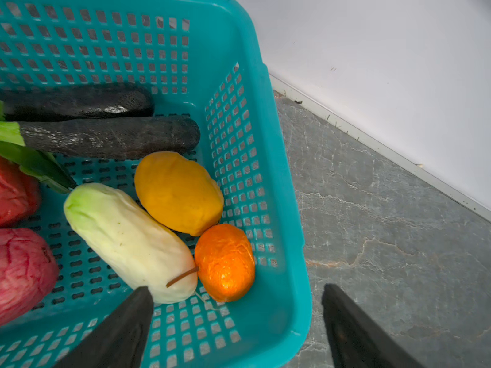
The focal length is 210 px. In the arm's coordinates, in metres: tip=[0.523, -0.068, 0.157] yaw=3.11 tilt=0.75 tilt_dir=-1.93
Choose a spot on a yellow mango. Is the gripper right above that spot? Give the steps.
Yellow mango: pixel (178, 193)
Going straight down, the gripper lands at: (201, 272)
Offset right in the picture ≈ -0.021 m
Offset up in the picture ≈ 0.058 m
Picture right, in the arm's axes = (cos(yaw), sin(yaw)) = (cos(3.11), sin(3.11)) = (-1.000, 0.032)
Picture up, in the arm's axes = (-sin(yaw), cos(yaw)) = (-0.032, -1.000)
Move = offset right × picture right + offset up × picture up = -0.021 × (-1.000, 0.032) + 0.058 × (-0.032, -1.000) = (0.019, -0.059) m
Goal = tip + move = (0.523, -0.068) + (0.019, -0.059) = (0.542, -0.127) m
Length of the move = √(0.019² + (-0.059)²) = 0.062 m
Lined up (within 0.02 m)? 0.062 ≥ 0.02, so no
